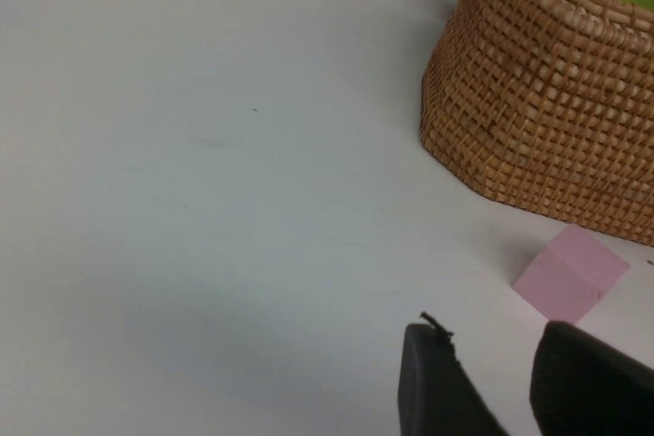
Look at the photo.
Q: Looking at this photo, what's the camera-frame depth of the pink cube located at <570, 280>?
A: It's roughly 27.9 centimetres from the lens.
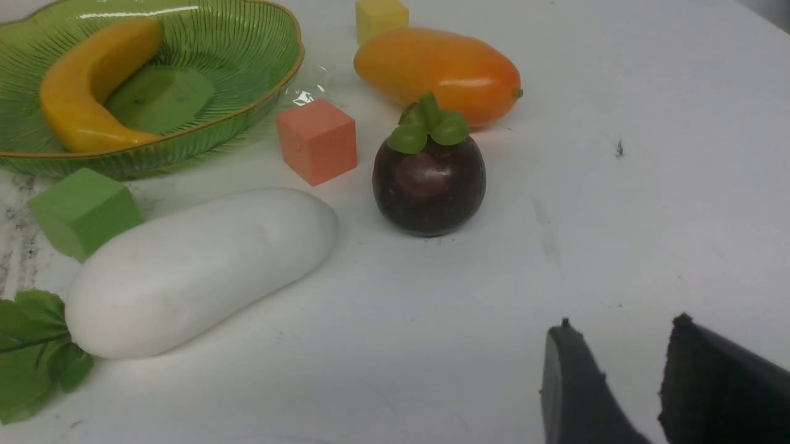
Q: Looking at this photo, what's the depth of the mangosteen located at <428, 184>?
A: It's roughly 28.6 centimetres from the lens.
